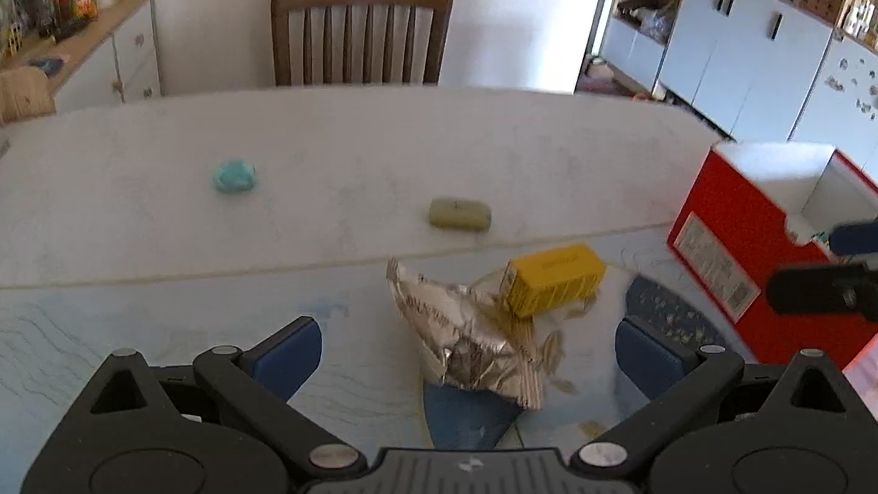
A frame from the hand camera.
### Tell me the distance from the viewpoint to the silver foil packet.
Roughly 24.1 cm.

### Confirm or deny: the yellow box is wider than 9 cm.
No.

### What's the depth of the yellow box in this frame?
Estimated at 29.9 cm.

### What distance is the red shoebox from the camera at?
Maybe 29.7 cm.

